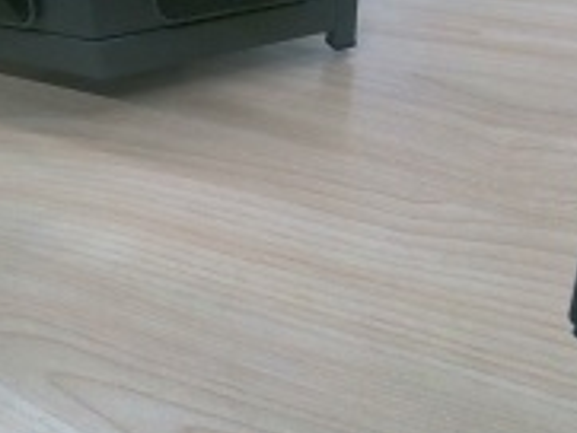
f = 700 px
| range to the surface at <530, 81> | 14.3 inches |
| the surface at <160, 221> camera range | 10.9 inches |
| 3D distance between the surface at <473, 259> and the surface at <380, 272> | 1.4 inches |
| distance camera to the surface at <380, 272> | 10.3 inches |
